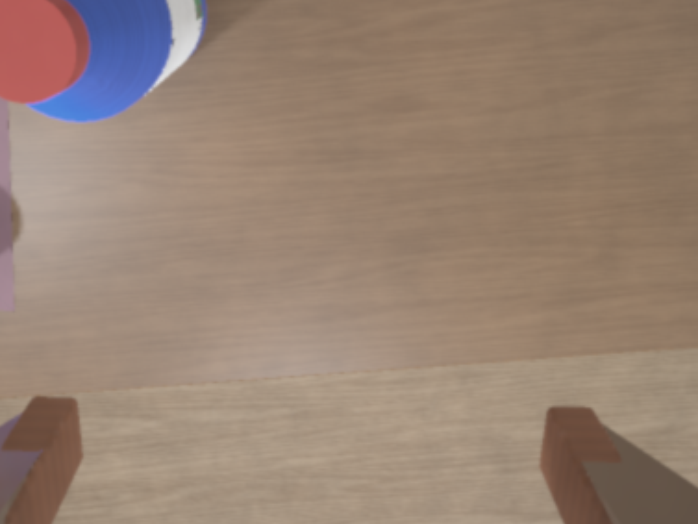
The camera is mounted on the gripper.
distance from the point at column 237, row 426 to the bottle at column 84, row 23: 1.148 metres
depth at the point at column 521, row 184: 0.375 metres
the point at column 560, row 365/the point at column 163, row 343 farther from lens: the point at column 560, row 365
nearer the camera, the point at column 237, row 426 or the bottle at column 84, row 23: the bottle at column 84, row 23
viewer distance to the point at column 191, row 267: 0.383 metres
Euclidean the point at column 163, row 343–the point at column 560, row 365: 0.991 metres
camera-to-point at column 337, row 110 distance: 0.356 metres
